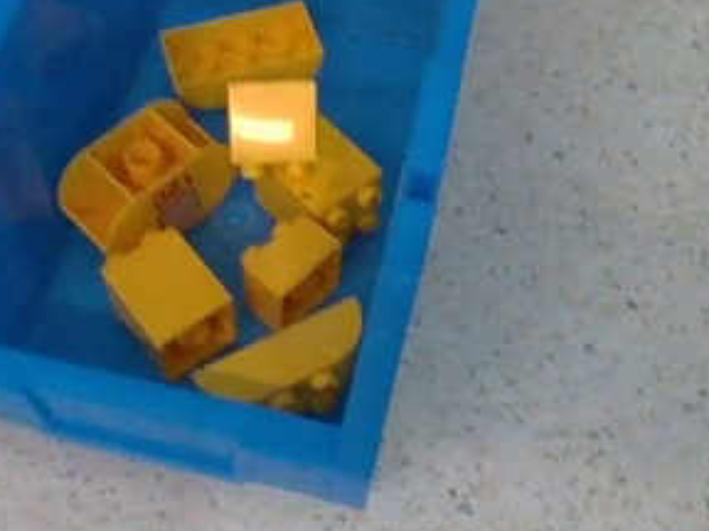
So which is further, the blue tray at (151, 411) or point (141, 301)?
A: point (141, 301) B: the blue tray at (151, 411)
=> A
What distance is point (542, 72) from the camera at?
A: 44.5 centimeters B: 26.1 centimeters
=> A
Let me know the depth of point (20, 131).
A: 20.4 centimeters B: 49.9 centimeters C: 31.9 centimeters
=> C
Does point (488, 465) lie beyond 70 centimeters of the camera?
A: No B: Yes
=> A
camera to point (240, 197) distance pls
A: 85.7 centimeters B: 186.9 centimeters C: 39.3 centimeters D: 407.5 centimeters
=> C
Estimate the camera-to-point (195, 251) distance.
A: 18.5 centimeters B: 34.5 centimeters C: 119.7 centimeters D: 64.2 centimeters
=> B
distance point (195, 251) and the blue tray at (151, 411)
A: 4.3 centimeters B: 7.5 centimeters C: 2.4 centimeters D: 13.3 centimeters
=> B
